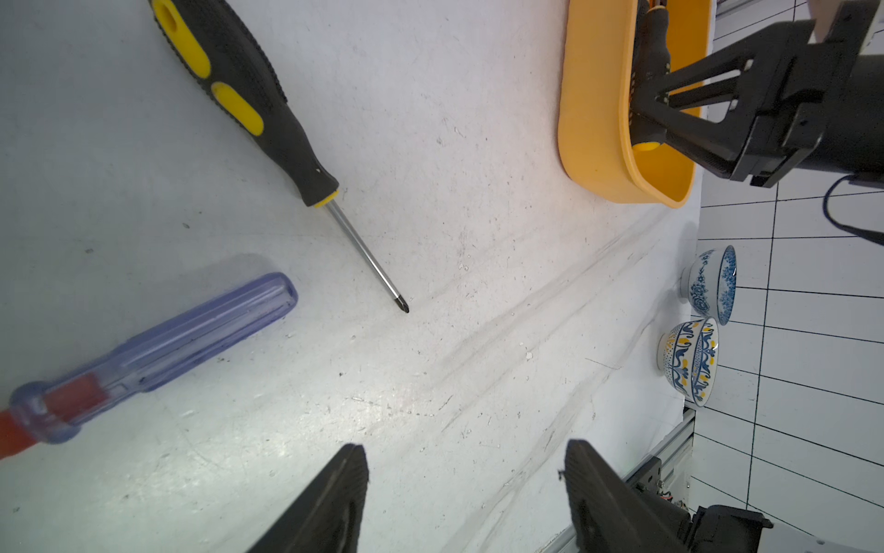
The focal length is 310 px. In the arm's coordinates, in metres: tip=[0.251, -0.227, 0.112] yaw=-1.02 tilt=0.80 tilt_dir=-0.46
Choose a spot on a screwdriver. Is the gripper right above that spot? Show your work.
Screwdriver: at (216, 47)
Going straight down, the gripper lands at: (338, 366)
Offset right in the image ≈ -0.049 m
Offset up in the image ≈ 0.123 m
Image right, in the arm's axes = (cos(yaw), sin(yaw)) = (cos(-1.02), sin(-1.02)) = (0.523, -0.852)
Image up, in the arm's axes = (-sin(yaw), cos(yaw)) = (0.852, 0.523)
Move = offset right × image right + offset up × image up = -0.049 × (0.523, -0.852) + 0.123 × (0.852, 0.523) = (0.079, 0.106) m
New position = tip + move = (0.251, -0.227) + (0.079, 0.106) = (0.330, -0.121) m
Length of the move = √(0.079² + 0.106²) = 0.132 m
Lined up (within 0.02 m)? 0.132 ≥ 0.02, so no
